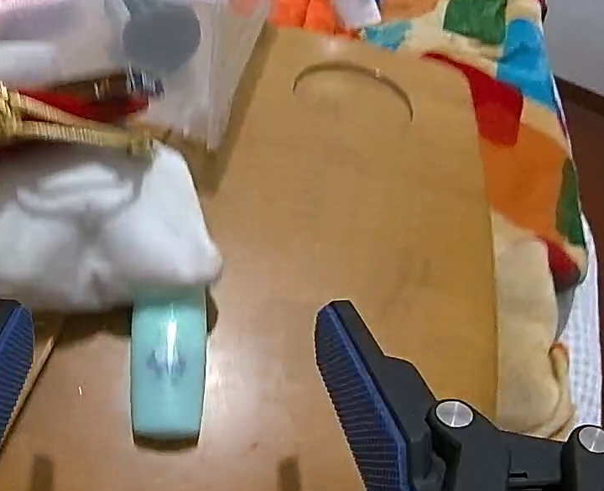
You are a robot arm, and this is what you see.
range to the surface at (80,342) (centimeters) = 16.0
the surface at (287,339) z distance from camera (centimeters) = 17.9
deeper object, the surface at (413,303) vs the surface at (523,106) = surface at (523,106)
the surface at (556,374) or the surface at (257,362) in front = surface at (257,362)
the surface at (585,294) depth (from camera) (centimeters) = 50.5
distance between the surface at (80,342) and the surface at (523,106) (centimeters) = 58.6
straight-line distance the surface at (413,303) to the surface at (257,362) (centimeters) = 6.6
